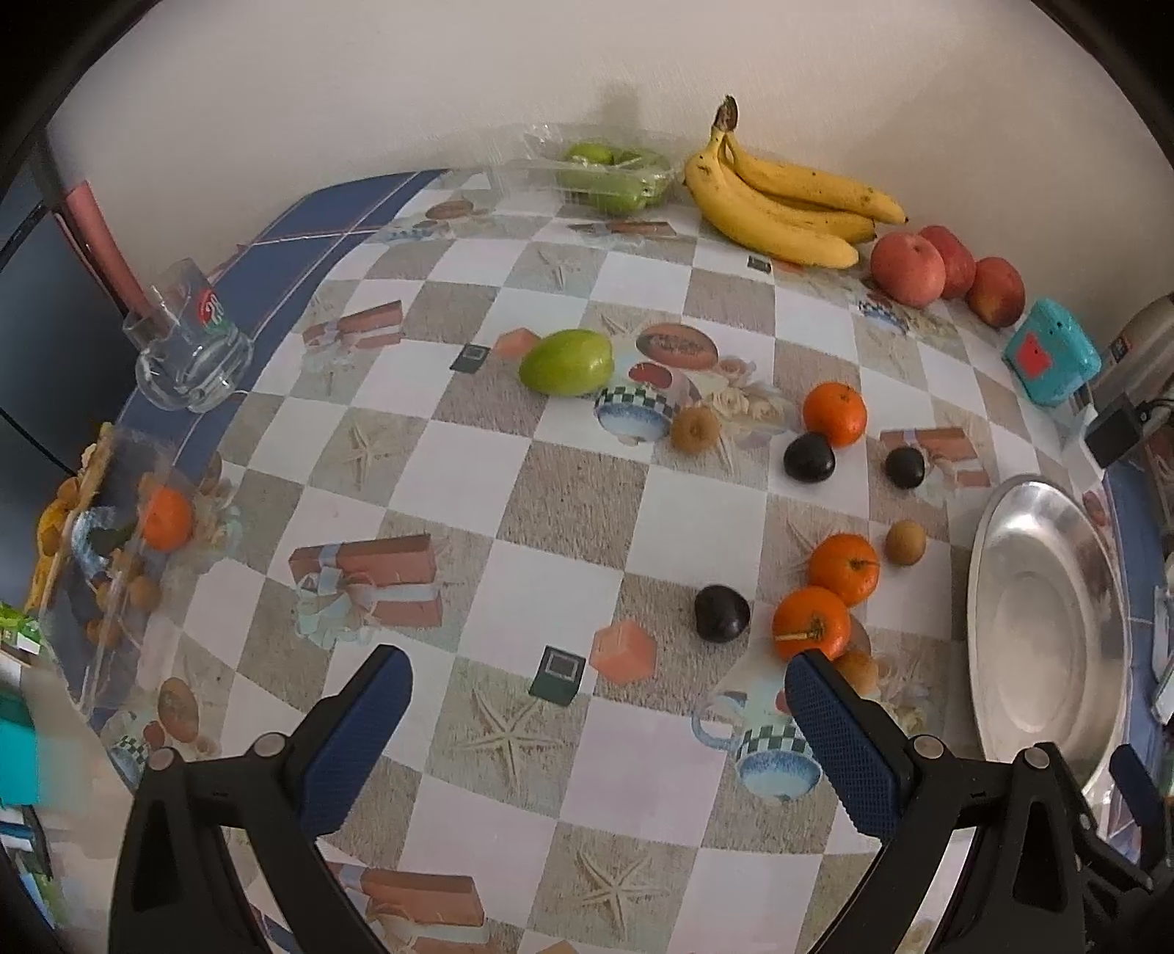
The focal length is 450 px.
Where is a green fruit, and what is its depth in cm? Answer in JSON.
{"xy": [572, 362], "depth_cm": 23.4}
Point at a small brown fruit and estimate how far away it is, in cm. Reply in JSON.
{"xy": [907, 534], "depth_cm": 20.2}
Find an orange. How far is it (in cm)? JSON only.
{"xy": [833, 409], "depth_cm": 22.3}
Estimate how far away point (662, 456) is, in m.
0.245
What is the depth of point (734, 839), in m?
0.163
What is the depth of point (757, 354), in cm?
27.5
